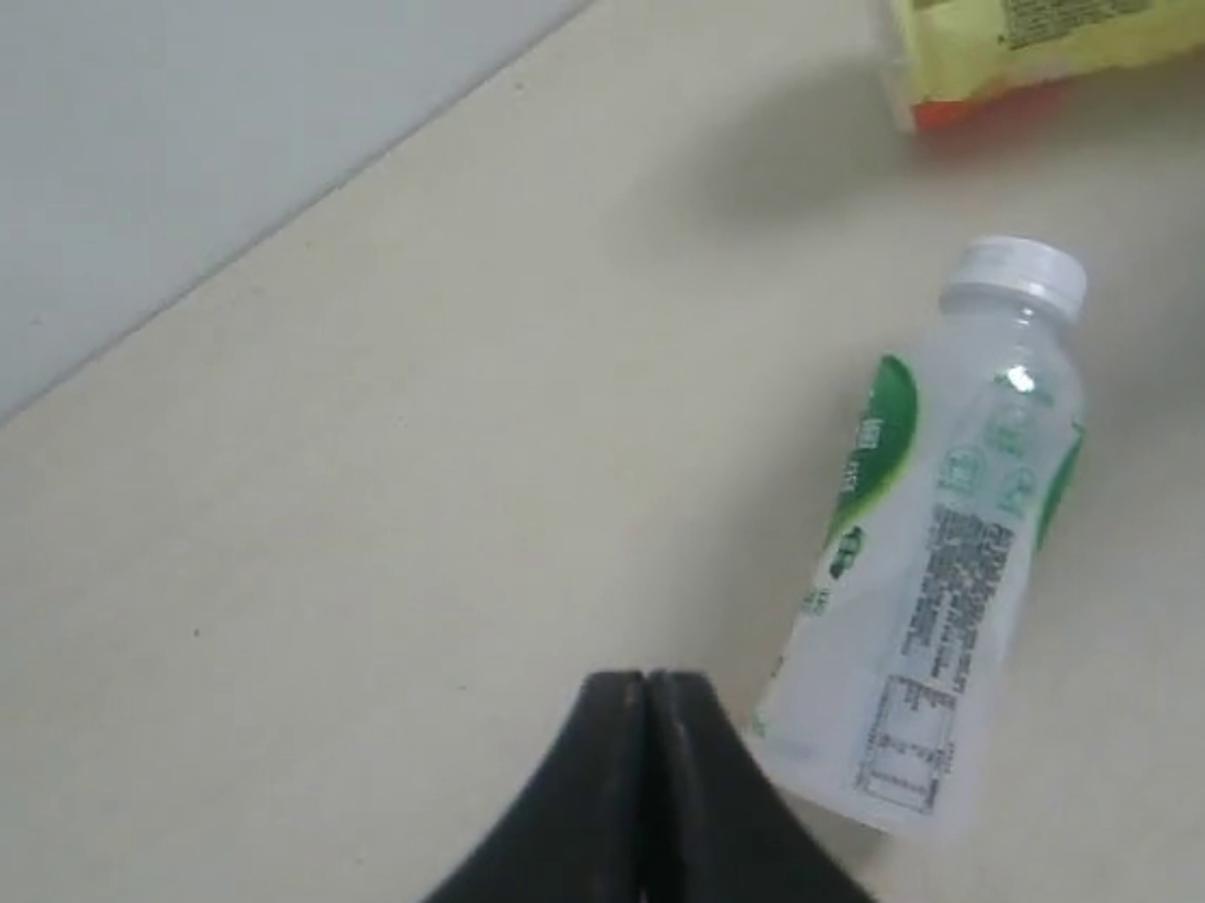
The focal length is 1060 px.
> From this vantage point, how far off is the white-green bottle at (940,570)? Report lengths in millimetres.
287 millimetres
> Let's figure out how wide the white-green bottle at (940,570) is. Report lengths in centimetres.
5.5 centimetres
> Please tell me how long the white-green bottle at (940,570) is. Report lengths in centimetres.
17.4 centimetres
